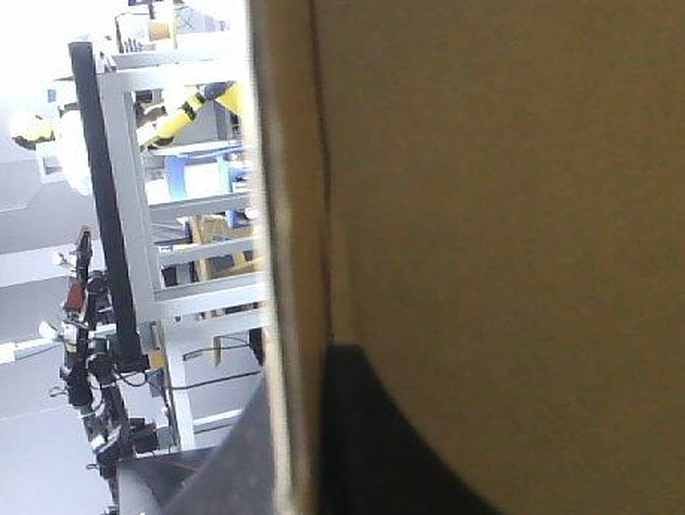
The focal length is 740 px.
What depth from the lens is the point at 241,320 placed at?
201.3cm

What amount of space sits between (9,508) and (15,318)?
1864mm

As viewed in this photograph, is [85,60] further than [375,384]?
Yes

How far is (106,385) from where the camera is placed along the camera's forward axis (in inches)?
74.82

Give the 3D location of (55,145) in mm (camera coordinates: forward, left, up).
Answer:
(2587, 1025, 401)

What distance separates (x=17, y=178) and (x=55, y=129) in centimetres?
265.1

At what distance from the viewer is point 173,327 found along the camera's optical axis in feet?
6.180

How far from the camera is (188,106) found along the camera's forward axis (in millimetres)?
3236

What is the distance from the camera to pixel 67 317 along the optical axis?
6.137 ft

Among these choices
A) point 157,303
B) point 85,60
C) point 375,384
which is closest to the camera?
point 375,384

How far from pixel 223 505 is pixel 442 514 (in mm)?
22

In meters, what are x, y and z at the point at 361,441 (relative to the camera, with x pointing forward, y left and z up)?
(0.089, -0.002, -0.022)

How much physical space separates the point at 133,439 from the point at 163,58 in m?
1.079

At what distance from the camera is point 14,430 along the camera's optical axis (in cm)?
352.8

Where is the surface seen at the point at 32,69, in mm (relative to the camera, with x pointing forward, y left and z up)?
(4720, 2038, 1236)

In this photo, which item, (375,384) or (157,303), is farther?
(157,303)

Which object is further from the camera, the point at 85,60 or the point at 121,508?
the point at 121,508

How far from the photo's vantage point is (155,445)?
2.189m

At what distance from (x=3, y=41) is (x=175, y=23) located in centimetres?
159.6

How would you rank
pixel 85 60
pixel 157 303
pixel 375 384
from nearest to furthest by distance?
pixel 375 384 < pixel 85 60 < pixel 157 303

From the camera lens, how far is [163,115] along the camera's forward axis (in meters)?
3.297

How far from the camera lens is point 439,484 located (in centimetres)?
8.0
